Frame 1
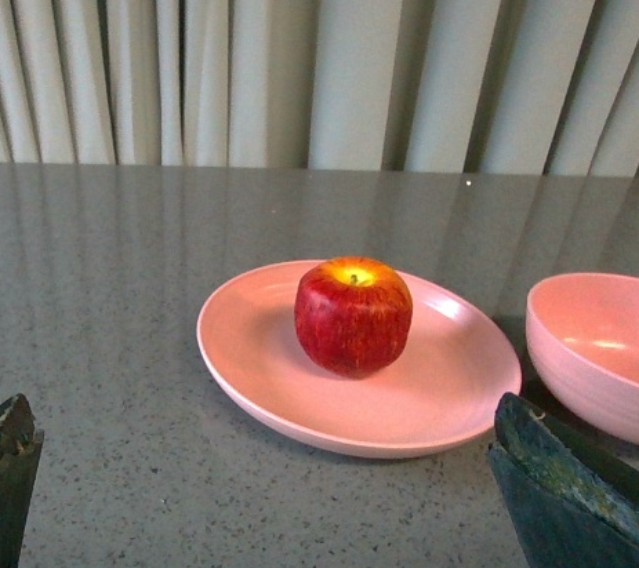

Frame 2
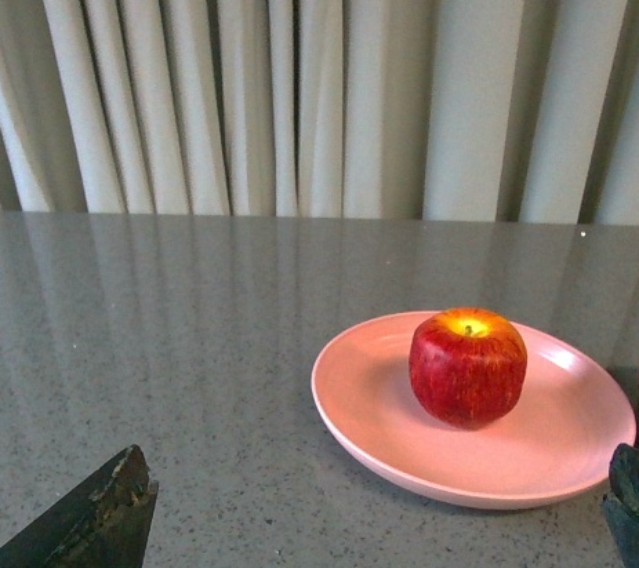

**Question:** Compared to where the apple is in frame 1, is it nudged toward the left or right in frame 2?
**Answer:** right

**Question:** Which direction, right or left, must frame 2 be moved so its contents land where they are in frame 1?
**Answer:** left

